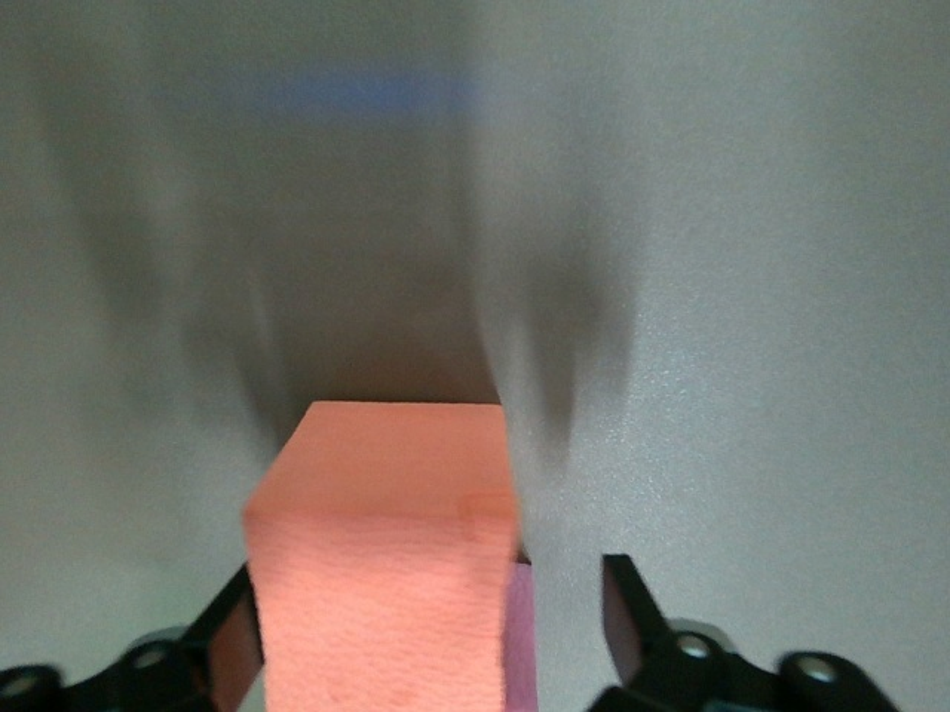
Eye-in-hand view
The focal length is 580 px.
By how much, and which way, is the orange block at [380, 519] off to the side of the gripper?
Left: 1.1 cm.
